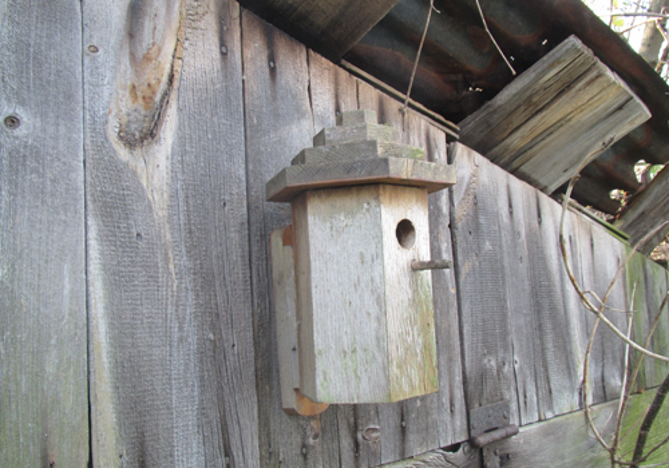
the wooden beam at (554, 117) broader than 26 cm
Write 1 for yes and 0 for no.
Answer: 0
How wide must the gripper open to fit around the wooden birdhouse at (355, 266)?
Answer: Roughly 17.1 cm.
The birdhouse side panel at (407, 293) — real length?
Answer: Roughly 21.5 cm.
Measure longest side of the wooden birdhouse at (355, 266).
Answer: Roughly 29.7 cm.
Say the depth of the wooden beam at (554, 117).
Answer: Roughly 92.7 cm.
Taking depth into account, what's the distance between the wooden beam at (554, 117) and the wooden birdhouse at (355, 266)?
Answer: Roughly 47.0 cm.
